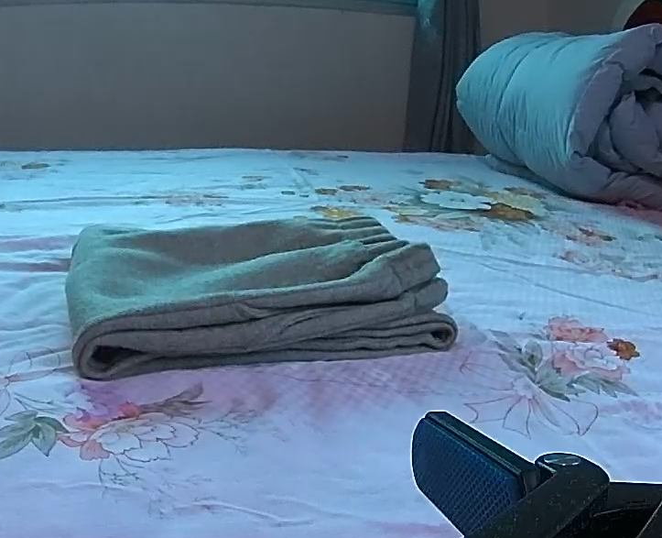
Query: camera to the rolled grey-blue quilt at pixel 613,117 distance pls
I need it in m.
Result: 1.13
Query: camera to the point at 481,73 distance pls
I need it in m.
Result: 1.51
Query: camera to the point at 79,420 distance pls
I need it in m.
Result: 0.36
